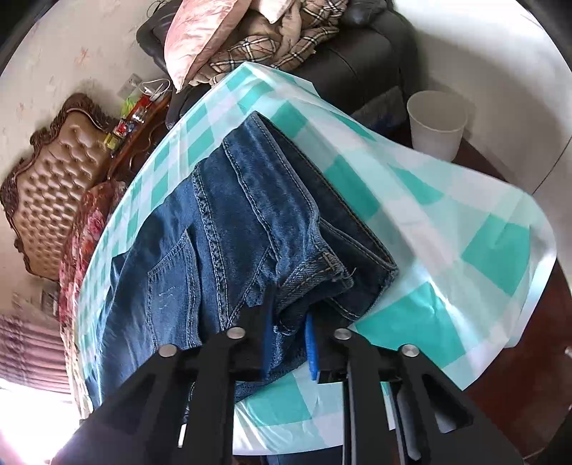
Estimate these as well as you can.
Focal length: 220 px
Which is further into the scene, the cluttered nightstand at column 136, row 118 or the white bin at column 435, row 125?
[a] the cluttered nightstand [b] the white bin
a
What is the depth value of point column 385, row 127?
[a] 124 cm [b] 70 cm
b
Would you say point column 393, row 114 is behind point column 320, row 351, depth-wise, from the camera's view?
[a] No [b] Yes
b
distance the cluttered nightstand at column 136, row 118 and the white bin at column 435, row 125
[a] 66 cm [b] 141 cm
b
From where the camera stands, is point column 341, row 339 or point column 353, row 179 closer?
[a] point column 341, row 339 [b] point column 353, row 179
a
